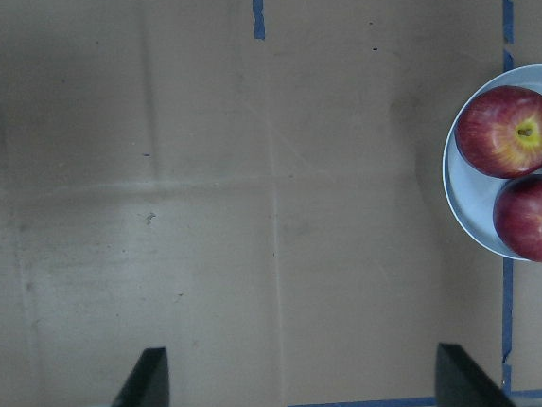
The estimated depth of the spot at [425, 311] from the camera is 45 cm.
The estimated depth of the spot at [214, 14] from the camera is 40 cm.
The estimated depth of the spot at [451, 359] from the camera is 13 cm.
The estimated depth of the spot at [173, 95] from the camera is 41 cm.
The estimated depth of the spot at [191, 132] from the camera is 42 cm.
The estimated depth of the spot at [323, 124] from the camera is 42 cm.
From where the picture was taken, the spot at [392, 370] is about 45 cm away.
